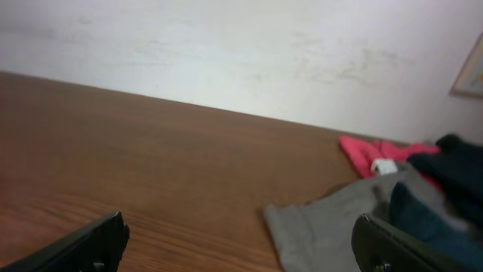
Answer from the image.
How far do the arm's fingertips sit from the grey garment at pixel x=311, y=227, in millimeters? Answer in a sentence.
The grey garment at pixel x=311, y=227 is located 256 mm from the end effector's fingertips.
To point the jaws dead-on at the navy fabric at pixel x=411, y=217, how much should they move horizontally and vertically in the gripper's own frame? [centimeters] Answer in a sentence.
Aligning the claw with the navy fabric at pixel x=411, y=217 in the gripper's own frame takes 19.8 cm to the right and 13.2 cm down.
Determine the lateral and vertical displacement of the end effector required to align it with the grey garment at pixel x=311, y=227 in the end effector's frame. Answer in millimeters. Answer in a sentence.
To center the grey garment at pixel x=311, y=227 on the tool axis, the gripper moves 92 mm to the right and 169 mm down.
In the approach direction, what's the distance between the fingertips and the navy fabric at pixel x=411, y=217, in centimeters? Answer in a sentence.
To be level with the navy fabric at pixel x=411, y=217, the gripper must still advance 14.5 cm.
